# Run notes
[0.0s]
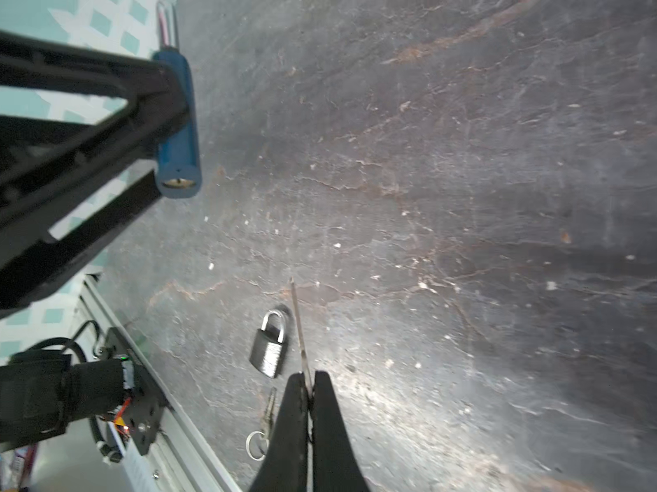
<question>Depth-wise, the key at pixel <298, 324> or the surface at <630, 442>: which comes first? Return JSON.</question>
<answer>{"result": "surface at <630, 442>"}</answer>
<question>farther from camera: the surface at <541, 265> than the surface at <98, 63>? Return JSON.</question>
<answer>{"result": true}</answer>
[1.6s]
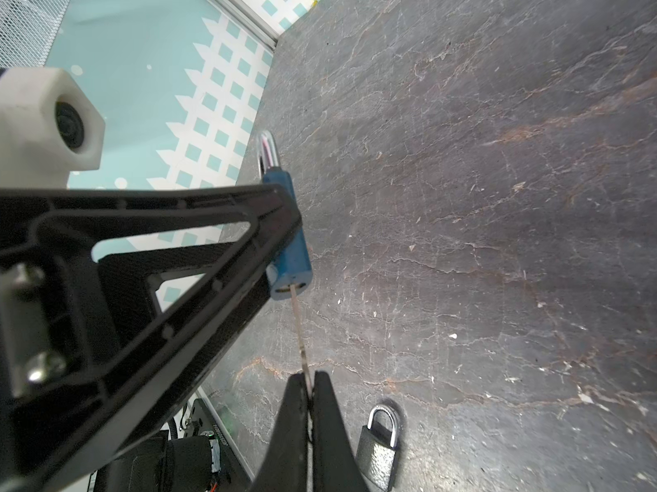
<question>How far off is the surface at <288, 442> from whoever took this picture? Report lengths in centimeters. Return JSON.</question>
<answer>{"result_cm": 6.6}</answer>
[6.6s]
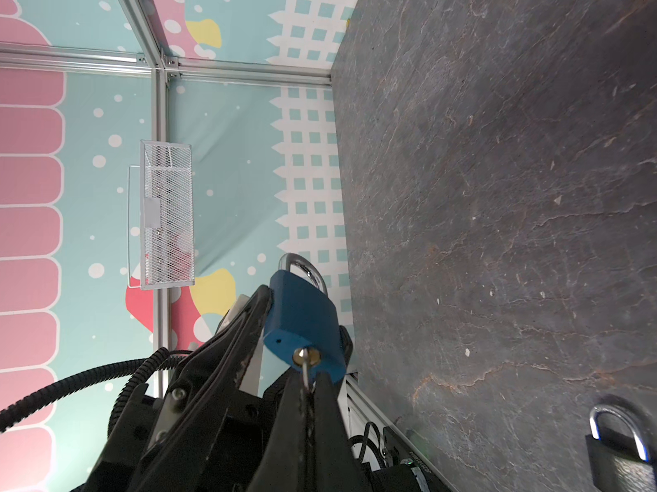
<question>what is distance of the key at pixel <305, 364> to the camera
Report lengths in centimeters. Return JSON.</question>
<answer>{"result_cm": 9.9}</answer>
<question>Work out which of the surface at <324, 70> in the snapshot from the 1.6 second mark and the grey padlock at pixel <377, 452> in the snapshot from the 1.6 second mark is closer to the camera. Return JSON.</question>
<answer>{"result": "grey padlock at pixel <377, 452> in the snapshot from the 1.6 second mark"}</answer>
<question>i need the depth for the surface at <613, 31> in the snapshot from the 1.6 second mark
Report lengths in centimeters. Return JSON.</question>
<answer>{"result_cm": 19.1}</answer>
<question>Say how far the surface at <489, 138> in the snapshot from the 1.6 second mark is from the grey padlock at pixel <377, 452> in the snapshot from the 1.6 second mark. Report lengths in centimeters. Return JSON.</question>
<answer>{"result_cm": 25.0}</answer>
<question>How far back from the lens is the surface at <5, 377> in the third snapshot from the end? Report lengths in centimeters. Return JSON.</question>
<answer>{"result_cm": 25.6}</answer>
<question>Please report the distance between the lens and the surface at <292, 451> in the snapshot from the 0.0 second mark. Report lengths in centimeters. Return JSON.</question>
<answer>{"result_cm": 6.3}</answer>
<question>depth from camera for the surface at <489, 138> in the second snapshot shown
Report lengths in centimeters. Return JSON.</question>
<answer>{"result_cm": 23.2}</answer>
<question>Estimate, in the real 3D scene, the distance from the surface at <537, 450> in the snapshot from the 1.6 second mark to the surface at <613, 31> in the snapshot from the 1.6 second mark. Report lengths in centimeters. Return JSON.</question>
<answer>{"result_cm": 25.3}</answer>
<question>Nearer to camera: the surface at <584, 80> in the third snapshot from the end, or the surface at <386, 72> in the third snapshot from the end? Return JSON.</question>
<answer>{"result": "surface at <584, 80> in the third snapshot from the end"}</answer>
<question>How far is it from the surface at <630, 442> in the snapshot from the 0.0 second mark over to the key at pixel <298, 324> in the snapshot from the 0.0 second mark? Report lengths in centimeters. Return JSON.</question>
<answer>{"result_cm": 18.8}</answer>
